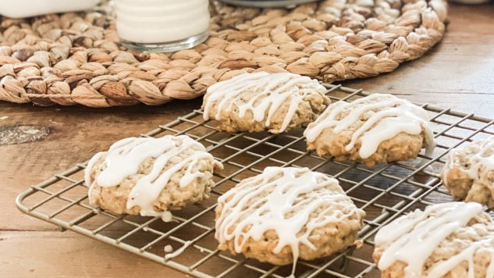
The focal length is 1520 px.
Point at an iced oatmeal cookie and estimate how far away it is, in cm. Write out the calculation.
Position in the image: (287, 216)
Edges: (217, 218), (362, 215)
Apparent size = √((362 - 217)² + (218 - 215)²) = 145 px
True size ≈ 7.4 cm
Distance from the camera = focal length × true size / apparent size = 1520 × 7.4 / 145 = 77.6 cm
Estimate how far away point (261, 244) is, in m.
0.758
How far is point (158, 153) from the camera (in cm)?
82.7
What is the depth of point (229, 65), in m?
0.984
